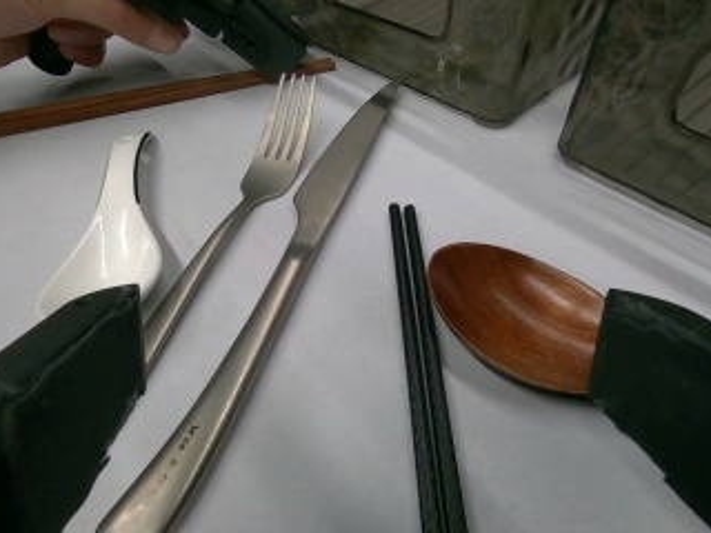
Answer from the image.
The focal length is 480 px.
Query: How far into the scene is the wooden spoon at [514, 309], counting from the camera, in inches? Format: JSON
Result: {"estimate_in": 6.0}
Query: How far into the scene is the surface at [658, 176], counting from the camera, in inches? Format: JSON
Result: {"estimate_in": 7.1}
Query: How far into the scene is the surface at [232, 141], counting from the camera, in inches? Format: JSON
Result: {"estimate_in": 9.2}
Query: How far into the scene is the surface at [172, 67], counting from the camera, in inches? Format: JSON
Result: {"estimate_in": 11.3}
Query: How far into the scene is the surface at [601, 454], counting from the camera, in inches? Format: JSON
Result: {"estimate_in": 5.2}
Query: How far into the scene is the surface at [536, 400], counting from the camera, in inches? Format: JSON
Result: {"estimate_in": 5.6}
